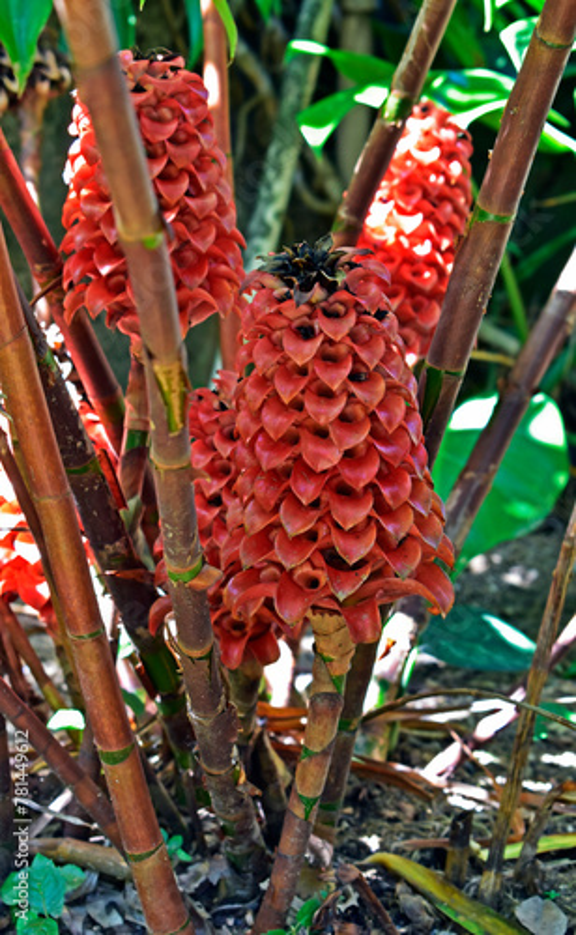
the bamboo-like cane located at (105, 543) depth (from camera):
78.7 centimeters
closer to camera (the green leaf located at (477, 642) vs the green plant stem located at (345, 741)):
the green plant stem
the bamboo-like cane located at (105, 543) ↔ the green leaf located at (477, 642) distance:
37.3 centimeters
